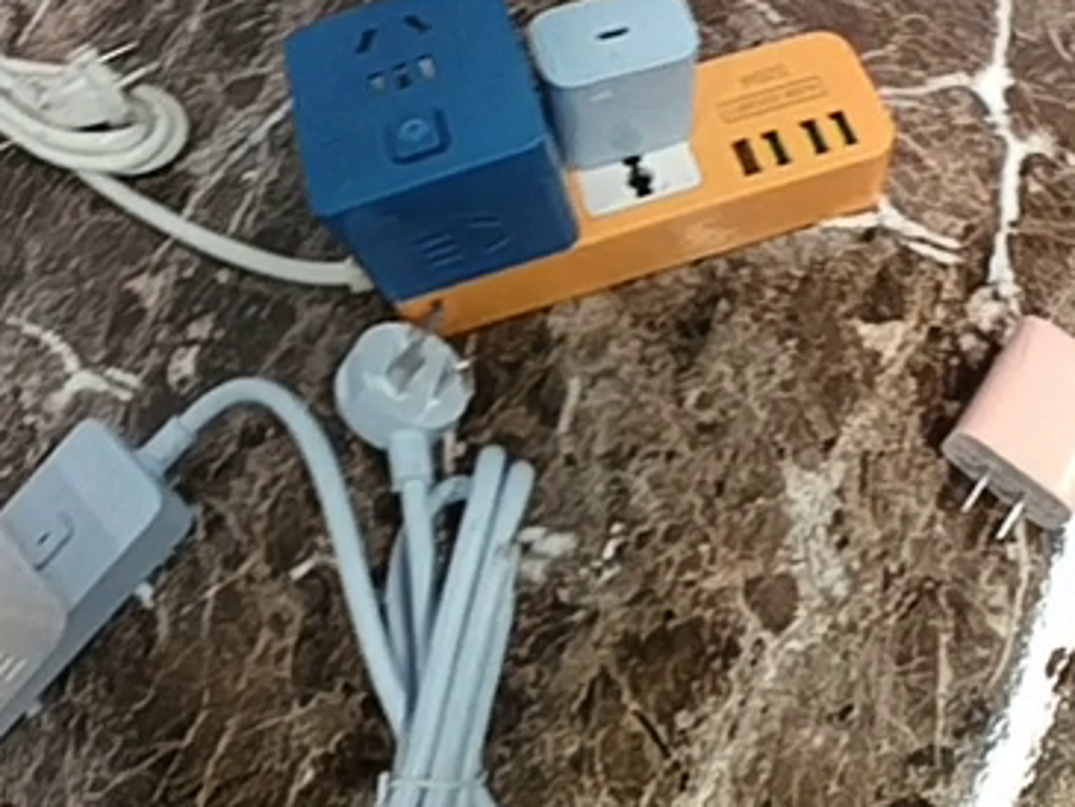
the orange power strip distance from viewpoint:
27.7 centimeters
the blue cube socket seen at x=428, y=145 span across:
5.9 centimeters
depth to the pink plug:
23.3 centimeters
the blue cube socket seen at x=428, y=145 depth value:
23.1 centimeters
